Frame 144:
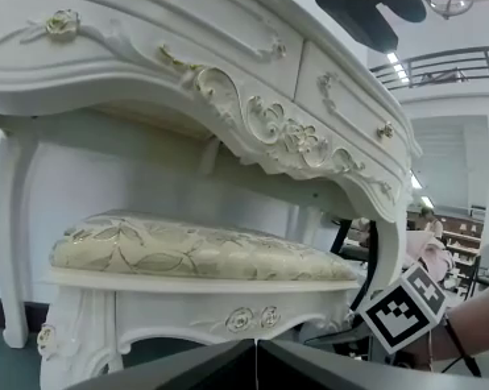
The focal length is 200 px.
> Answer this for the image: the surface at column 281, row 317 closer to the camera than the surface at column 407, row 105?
Yes
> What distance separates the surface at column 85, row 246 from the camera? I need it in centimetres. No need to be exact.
About 12 centimetres
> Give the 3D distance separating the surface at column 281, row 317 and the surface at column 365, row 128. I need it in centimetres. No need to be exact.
About 34 centimetres
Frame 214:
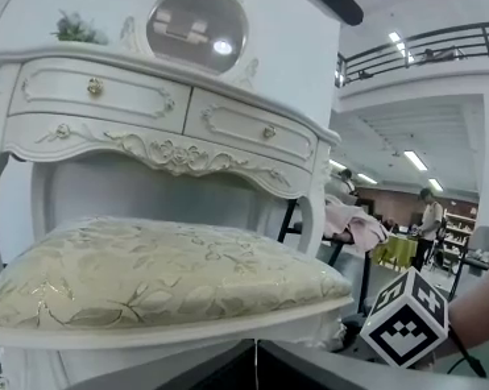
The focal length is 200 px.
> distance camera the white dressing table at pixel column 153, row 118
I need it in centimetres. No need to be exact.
About 43 centimetres
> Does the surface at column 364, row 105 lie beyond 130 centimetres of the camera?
Yes
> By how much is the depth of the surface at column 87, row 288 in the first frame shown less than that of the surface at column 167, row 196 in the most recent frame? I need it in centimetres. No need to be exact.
67 centimetres
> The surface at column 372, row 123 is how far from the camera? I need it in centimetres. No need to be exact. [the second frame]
About 360 centimetres
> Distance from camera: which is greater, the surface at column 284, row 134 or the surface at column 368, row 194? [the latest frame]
The surface at column 368, row 194
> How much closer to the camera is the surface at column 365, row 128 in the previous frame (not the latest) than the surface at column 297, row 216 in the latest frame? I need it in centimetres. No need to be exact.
59 centimetres
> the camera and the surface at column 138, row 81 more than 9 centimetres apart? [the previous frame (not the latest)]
Yes
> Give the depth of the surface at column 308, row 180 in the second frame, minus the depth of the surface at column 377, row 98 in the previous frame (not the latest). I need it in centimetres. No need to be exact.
28 centimetres
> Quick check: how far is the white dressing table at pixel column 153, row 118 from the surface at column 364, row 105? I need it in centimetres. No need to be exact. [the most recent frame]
About 358 centimetres
